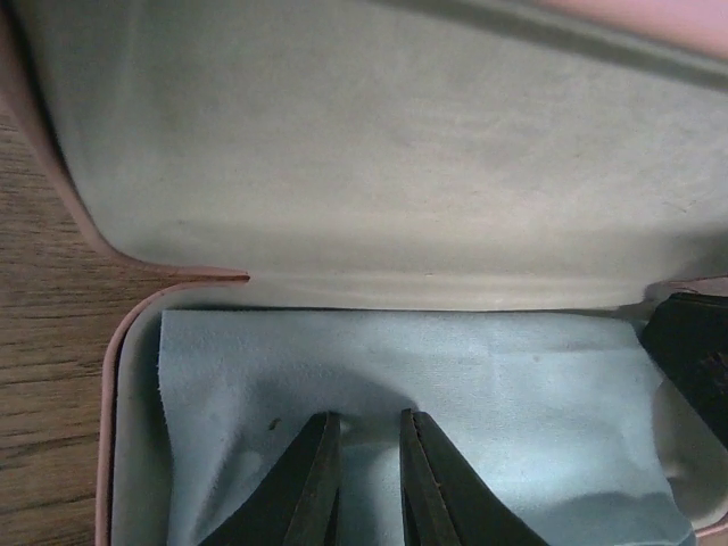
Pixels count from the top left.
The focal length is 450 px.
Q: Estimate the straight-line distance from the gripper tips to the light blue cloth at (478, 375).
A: 3 cm
